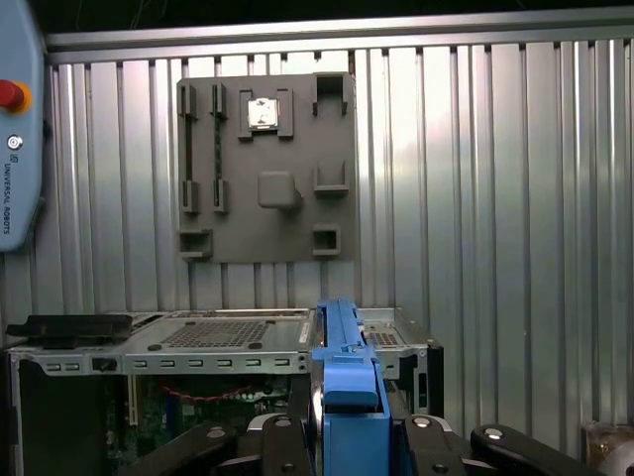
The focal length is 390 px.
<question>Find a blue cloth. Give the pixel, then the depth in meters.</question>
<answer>No blue cloth visible.</answer>
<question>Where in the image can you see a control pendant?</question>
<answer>(20, 148)</answer>
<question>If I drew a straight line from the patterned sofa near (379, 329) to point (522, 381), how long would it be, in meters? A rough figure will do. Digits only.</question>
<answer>No patterned sofa in this image.</answer>
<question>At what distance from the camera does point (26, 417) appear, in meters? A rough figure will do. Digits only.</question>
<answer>0.32</answer>
